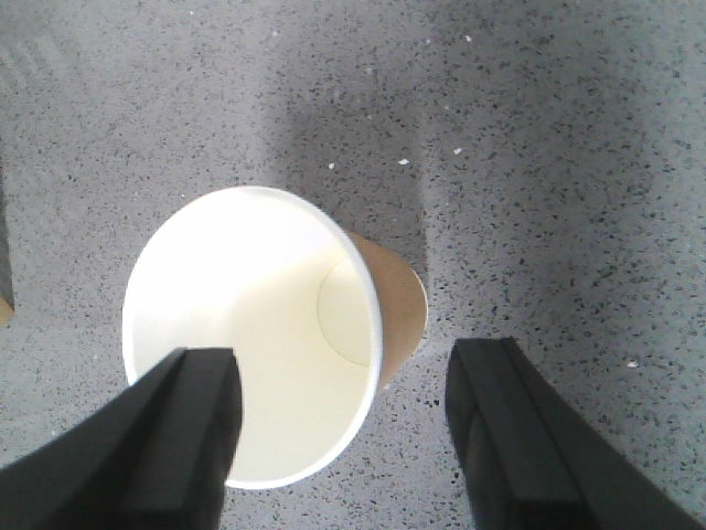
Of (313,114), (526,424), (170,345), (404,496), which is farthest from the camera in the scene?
(313,114)

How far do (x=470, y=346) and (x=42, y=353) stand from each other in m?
0.344

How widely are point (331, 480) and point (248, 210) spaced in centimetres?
17.1

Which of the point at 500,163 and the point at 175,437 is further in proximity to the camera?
the point at 500,163

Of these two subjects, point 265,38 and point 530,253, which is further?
point 265,38

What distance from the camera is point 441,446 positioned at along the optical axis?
0.266 meters

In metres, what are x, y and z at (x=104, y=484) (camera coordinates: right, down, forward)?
(-0.030, 0.031, 0.070)

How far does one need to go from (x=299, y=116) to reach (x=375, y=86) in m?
0.046

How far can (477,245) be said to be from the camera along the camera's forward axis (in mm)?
266

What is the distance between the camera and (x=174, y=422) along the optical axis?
0.286ft

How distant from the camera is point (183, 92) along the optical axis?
338mm

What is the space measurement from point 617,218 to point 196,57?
25.3 centimetres

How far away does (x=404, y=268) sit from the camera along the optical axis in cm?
24.6

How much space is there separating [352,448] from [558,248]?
0.470 ft

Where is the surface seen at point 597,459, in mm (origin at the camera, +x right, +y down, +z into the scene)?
(36, 30, 77)

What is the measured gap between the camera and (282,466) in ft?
0.530

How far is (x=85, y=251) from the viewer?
1.173 ft

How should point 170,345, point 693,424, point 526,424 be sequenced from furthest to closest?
point 693,424, point 170,345, point 526,424

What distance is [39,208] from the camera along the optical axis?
1.230 feet

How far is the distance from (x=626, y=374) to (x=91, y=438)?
22.9 centimetres

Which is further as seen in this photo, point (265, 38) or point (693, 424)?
point (265, 38)

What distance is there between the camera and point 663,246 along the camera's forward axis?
238 millimetres

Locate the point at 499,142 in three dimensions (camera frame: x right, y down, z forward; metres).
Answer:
(0.078, -0.050, 0.266)
